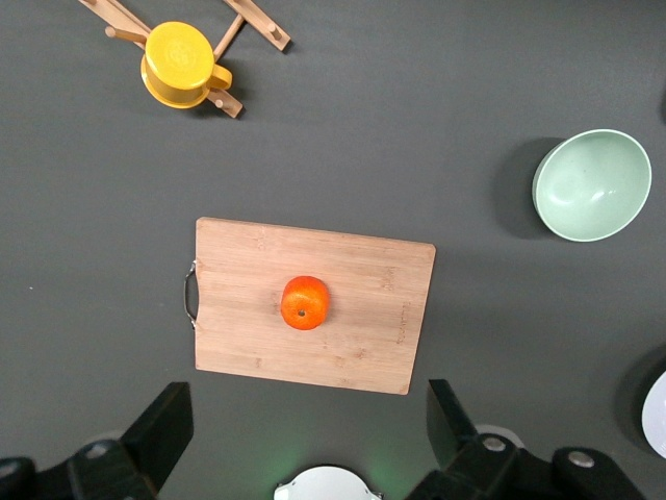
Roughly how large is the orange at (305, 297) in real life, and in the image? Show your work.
True size ≈ 7.1 cm
Endpoints: (305, 276), (305, 329)
Size in pixels = 329 - 276 = 53 px
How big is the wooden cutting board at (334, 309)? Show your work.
True size ≈ 32.4 cm
Endpoints: (199, 293), (422, 320)
Size in pixels = √((422 - 199)² + (320 - 293)²) = 225 px
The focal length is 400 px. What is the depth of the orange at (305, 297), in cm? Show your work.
Distance from the camera = focal length × true size / size in pixels = 400 × 7.1 / 53 = 53.6 cm
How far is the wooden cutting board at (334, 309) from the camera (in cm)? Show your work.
Distance from the camera = focal length × true size / size in pixels = 400 × 32.4 / 225 = 57.6 cm
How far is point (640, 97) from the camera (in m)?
0.499
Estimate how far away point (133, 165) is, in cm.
54.4
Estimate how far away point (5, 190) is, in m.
0.560
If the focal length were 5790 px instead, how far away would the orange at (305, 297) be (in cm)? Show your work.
Distance from the camera = focal length × true size / size in pixels = 5790 × 7.1 / 53 = 775.6 cm
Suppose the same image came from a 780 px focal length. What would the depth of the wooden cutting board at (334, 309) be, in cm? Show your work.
Distance from the camera = focal length × true size / size in pixels = 780 × 32.4 / 225 = 112.3 cm
